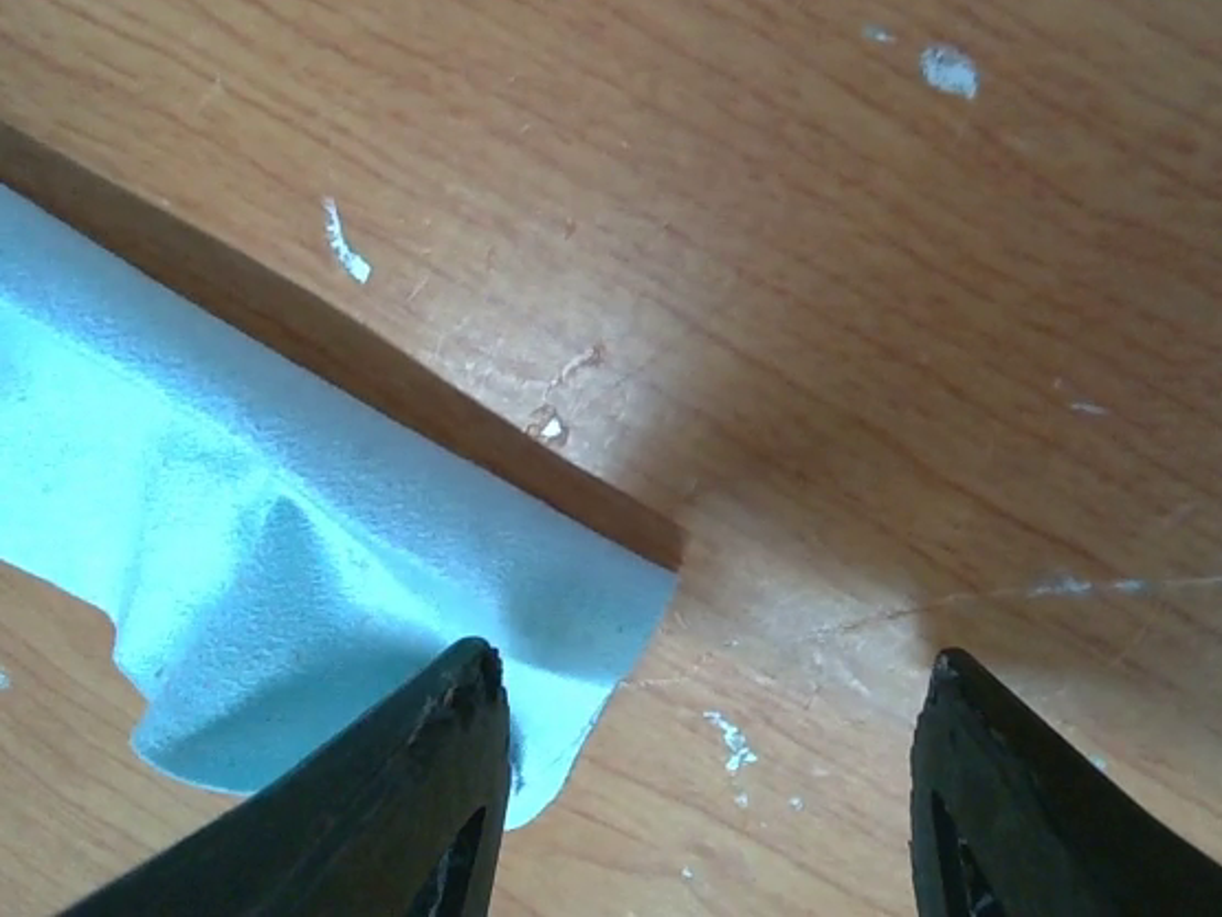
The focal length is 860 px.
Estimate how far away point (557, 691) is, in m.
0.107
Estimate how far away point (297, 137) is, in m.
0.103
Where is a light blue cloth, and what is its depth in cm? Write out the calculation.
Location: (280, 548)
Edges: (134, 743), (337, 390)
Size in the image = √((337 - 134)² + (743 - 390)²) = 407 px
True size ≈ 5.3 cm
Distance from the camera = focal length × true size / size in the image = 860 × 5.3 / 407 = 11.2 cm
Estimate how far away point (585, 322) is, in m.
0.101
